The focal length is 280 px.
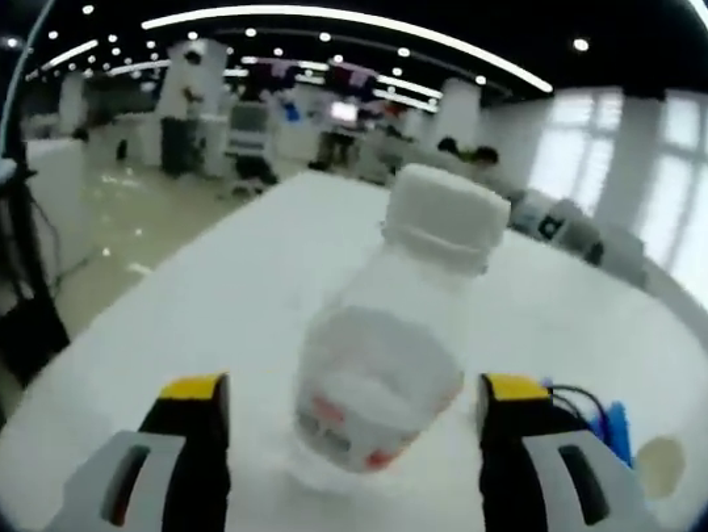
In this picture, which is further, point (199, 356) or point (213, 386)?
point (199, 356)

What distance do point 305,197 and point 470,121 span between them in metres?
5.61

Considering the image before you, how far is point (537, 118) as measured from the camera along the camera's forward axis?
3.52 metres

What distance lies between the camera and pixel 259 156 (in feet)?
7.60

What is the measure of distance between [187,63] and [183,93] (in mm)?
369

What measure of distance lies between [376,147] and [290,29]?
11.234ft

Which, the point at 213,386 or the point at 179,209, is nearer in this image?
the point at 213,386

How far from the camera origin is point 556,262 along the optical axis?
764 mm

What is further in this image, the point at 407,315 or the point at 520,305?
the point at 520,305

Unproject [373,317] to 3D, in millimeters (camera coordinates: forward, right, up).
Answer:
(80, 6, -15)

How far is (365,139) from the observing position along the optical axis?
2.77 m

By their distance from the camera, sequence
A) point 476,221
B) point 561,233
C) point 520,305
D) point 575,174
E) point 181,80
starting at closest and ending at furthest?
point 476,221
point 520,305
point 561,233
point 181,80
point 575,174

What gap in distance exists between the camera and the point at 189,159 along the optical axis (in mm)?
2731

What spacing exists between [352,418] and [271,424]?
11.3 centimetres

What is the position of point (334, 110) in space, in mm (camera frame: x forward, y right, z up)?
(2736, -215, 1703)

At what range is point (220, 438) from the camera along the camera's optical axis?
2.92 inches

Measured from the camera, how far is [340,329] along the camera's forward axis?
0.270 feet

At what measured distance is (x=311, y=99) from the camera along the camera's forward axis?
4390 millimetres

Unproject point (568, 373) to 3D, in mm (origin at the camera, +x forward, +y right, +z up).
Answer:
(272, 287, -145)

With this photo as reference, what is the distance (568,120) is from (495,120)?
7.992ft

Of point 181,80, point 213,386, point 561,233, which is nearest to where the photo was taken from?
point 213,386

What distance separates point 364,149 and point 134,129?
3.60 meters

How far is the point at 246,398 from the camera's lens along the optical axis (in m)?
0.18
